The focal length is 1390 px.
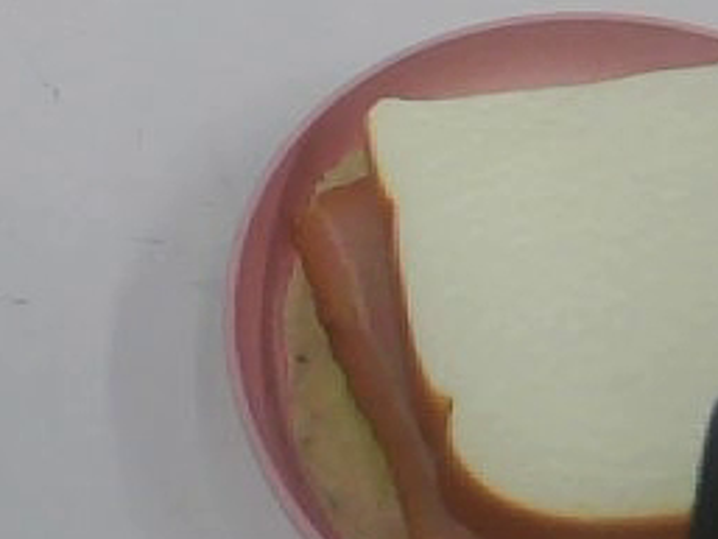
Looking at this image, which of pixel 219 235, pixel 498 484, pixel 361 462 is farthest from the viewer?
pixel 219 235

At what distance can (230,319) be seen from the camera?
38.5 cm

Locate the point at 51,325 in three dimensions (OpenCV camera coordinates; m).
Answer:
(-0.091, 0.017, 0.413)

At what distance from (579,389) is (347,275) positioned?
7.9cm

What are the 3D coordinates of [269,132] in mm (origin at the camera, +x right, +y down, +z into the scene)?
(-29, -45, 454)

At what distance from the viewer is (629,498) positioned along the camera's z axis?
327 millimetres

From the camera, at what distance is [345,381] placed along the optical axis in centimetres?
38.8

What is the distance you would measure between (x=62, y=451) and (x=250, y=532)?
0.192 ft

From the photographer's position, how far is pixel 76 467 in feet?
1.272

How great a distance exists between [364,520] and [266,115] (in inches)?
5.87

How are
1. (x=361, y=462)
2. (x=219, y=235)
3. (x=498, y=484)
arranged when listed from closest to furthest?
1. (x=498, y=484)
2. (x=361, y=462)
3. (x=219, y=235)

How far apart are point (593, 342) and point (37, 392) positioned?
0.524 feet

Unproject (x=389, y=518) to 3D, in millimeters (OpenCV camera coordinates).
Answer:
(8, 63, 367)

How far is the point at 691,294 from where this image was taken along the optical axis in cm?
35.4

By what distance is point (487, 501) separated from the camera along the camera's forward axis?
13.06 inches

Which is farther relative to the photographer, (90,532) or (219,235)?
(219,235)

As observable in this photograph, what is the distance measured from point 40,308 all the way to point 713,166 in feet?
0.650

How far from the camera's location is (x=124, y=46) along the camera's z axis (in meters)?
0.477

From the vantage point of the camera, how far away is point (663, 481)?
329mm

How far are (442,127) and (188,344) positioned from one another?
98 millimetres

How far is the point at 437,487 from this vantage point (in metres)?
0.351

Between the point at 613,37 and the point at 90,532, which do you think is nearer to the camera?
the point at 90,532
